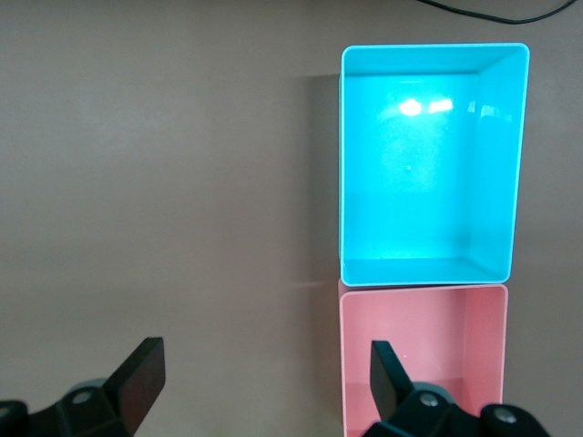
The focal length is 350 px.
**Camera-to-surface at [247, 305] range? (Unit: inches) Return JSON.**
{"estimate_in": 23.9}

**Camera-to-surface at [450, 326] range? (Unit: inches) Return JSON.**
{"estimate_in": 24.0}

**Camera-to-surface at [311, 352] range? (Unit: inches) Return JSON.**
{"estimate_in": 24.4}

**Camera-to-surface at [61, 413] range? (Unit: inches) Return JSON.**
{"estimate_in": 3.9}

